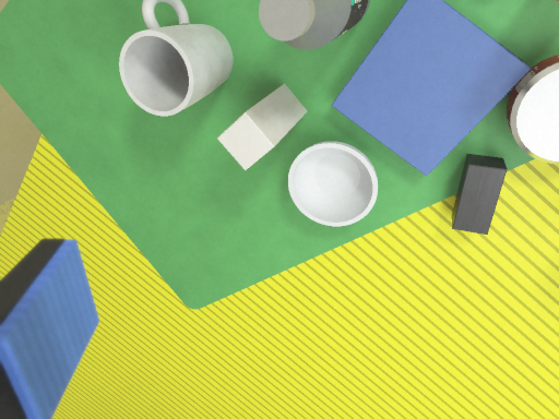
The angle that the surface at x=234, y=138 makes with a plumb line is 90°.
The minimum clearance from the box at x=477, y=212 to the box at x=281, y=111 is 16 centimeters.
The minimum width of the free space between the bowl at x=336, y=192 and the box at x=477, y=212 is 7 centimeters.
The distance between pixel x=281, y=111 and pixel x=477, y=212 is 20 centimeters.
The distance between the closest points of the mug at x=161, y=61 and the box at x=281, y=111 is 4 centimeters.
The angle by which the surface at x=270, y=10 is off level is 0°.
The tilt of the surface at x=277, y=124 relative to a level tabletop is 90°.
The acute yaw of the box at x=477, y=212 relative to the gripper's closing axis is 88°.
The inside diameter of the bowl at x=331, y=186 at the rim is 8 centimeters.
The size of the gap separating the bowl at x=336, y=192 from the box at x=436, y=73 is 2 centimeters.
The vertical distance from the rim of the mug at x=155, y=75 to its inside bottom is 9 centimeters.
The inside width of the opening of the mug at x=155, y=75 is 6 centimeters.
